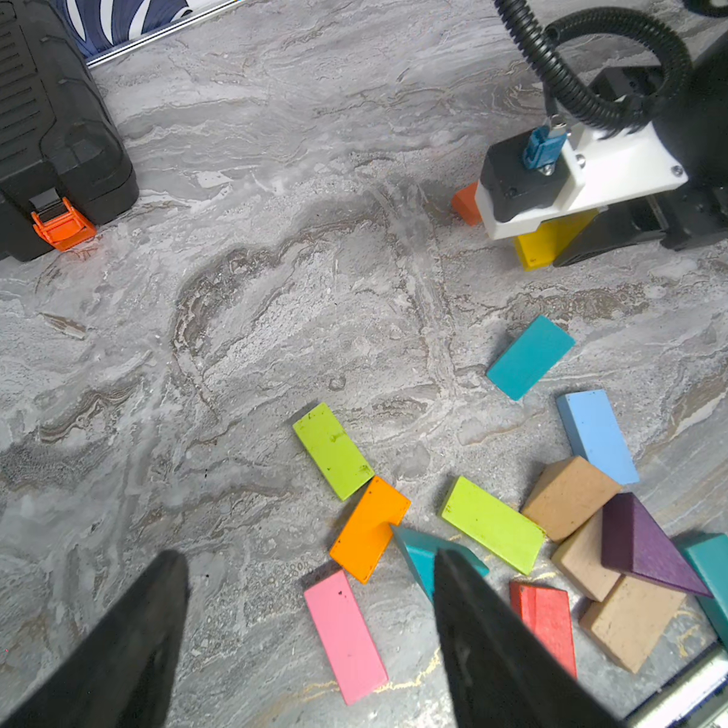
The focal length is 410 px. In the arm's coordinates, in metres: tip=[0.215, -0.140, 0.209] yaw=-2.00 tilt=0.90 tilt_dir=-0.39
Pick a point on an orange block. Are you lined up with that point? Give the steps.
Orange block: at (361, 544)
Going straight down, the gripper lands at: (326, 553)
Error right in the image ≈ 0.024 m
Error up in the image ≈ 0.005 m
Image right, in the arm's axes = (cos(yaw), sin(yaw)) = (cos(-2.00), sin(-2.00)) = (-0.416, -0.909)
Image up, in the arm's axes = (-sin(yaw), cos(yaw)) = (0.909, -0.416)
Move = error right × image right + error up × image up = 0.024 × (-0.416, -0.909) + 0.005 × (0.909, -0.416) = (-0.005, -0.024) m
Target = tip + move = (0.215, -0.140) + (-0.005, -0.024) = (0.210, -0.164) m
Distance to move = √((-0.005)² + (-0.024)²) = 0.025 m
Lined up (within 0.02 m)? 0.025 ≥ 0.02, so no
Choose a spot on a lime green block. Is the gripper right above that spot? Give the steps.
Lime green block: at (474, 511)
Going straight down, the gripper lands at: (326, 553)
Error right in the image ≈ 0.099 m
Error up in the image ≈ 0.023 m
Image right, in the arm's axes = (cos(yaw), sin(yaw)) = (cos(-2.00), sin(-2.00)) = (-0.416, -0.909)
Image up, in the arm's axes = (-sin(yaw), cos(yaw)) = (0.909, -0.416)
Move = error right × image right + error up × image up = 0.099 × (-0.416, -0.909) + 0.023 × (0.909, -0.416) = (-0.020, -0.100) m
Target = tip + move = (0.215, -0.140) + (-0.020, -0.100) = (0.195, -0.240) m
Distance to move = √((-0.020)² + (-0.100)²) = 0.102 m
Lined up (within 0.02 m)? 0.102 ≥ 0.02, so no
